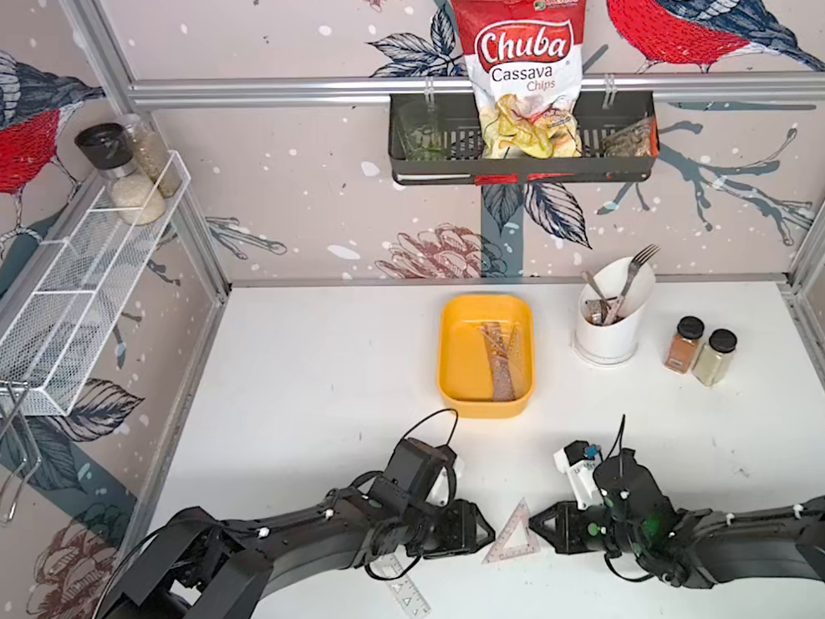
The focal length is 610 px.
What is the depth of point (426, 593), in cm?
84.2
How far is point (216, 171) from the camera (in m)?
1.093
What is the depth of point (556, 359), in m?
1.097
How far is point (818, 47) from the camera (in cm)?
92.6
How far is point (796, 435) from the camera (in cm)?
99.8
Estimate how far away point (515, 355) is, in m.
1.102
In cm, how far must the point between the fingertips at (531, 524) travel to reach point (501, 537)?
4.9
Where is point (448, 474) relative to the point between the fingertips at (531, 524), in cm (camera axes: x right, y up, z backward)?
-11.3, 10.8, 14.9
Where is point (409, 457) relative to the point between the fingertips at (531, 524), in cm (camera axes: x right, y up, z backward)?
-15.8, 13.2, 16.1
